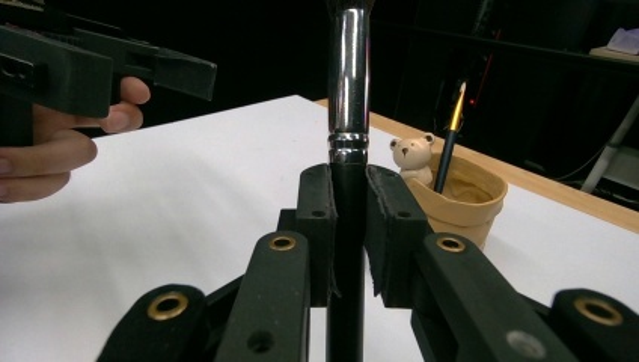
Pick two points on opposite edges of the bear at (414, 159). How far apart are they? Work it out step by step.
True span: about 2.5 cm
Endpoints: (394, 159), (430, 159)
Span in pixels = 430 - 394 = 36 px
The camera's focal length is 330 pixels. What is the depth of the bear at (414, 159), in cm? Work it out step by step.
Distance from the camera = focal length * true span / span in pixels = 330 * 2.5 / 36 = 22.9 cm
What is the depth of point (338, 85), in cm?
8.7
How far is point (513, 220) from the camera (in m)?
0.329
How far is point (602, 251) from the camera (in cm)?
29.5
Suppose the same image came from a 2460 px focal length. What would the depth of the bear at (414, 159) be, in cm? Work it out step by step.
Distance from the camera = focal length * true span / span in pixels = 2460 * 2.5 / 36 = 170.8 cm
